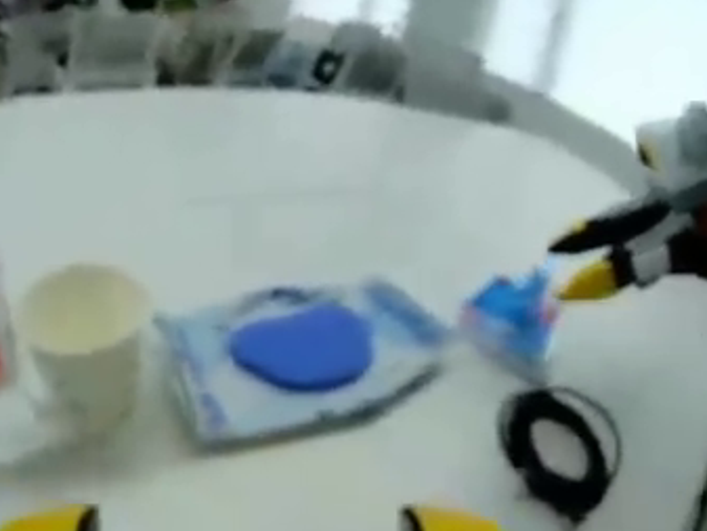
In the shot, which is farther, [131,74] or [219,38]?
[219,38]

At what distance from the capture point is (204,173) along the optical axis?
54.8 centimetres

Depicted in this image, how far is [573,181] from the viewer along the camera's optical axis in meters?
1.298

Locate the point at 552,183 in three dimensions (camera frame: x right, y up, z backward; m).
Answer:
(0.551, 0.232, -1.123)

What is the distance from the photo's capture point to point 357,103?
123.2 centimetres

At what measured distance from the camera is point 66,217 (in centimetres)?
38.5

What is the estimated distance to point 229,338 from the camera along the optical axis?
0.295 m

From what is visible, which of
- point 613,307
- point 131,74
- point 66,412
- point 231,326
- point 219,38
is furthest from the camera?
point 219,38

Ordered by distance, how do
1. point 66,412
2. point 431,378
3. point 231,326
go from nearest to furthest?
point 66,412, point 231,326, point 431,378

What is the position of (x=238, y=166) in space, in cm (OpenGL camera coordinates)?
(-15.3, 13.8, -58.9)

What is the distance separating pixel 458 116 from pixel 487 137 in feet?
1.052

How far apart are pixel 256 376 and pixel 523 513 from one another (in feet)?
0.669

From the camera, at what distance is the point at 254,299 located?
340 millimetres

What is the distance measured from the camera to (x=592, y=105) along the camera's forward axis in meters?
2.112

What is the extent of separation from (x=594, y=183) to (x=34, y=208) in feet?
5.407

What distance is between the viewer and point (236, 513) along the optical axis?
0.199 meters

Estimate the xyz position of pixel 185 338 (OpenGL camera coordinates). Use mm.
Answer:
(-114, -49, -285)

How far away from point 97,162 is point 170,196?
14.7 centimetres

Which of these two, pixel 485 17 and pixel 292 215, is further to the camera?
pixel 485 17

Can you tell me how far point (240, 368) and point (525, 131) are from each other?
2.649m

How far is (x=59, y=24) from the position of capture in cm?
200.8

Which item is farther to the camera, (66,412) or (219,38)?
(219,38)

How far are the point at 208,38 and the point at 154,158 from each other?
6.616 feet
